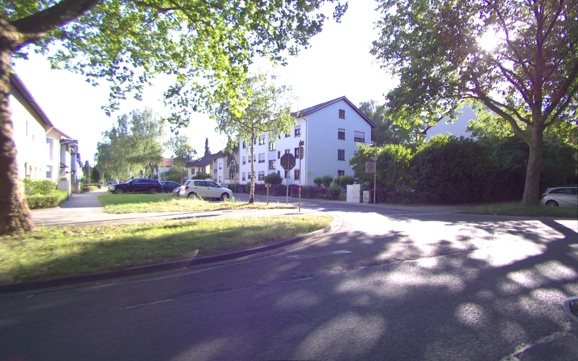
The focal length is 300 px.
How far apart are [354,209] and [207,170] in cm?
6375

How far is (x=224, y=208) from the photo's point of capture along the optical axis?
1422cm

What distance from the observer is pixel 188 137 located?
29240 mm

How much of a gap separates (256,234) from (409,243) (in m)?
3.69

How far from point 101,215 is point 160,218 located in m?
3.26

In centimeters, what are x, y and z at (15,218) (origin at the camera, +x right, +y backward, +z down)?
(-546, -588, 68)

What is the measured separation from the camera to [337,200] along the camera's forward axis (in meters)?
24.3

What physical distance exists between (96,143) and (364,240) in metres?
86.0

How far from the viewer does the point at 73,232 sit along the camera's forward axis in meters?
6.71

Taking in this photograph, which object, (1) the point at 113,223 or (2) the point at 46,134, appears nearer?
(1) the point at 113,223

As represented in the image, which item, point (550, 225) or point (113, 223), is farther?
point (550, 225)

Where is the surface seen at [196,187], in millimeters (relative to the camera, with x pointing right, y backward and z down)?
(-6909, -21509, 361)

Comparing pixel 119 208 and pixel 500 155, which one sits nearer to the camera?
pixel 119 208

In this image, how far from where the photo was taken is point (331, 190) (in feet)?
88.3

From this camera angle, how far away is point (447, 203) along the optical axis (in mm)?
22250

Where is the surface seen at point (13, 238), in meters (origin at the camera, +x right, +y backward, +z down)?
(-5.30, -5.66, 1.03)

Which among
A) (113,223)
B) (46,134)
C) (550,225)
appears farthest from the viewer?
(46,134)

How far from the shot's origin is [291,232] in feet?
25.5

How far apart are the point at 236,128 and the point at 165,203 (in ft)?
17.3

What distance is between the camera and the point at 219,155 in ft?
207

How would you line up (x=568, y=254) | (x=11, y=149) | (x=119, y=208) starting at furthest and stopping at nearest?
(x=119, y=208) → (x=568, y=254) → (x=11, y=149)

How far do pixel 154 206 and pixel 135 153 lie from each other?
3570 cm

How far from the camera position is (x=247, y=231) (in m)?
7.37
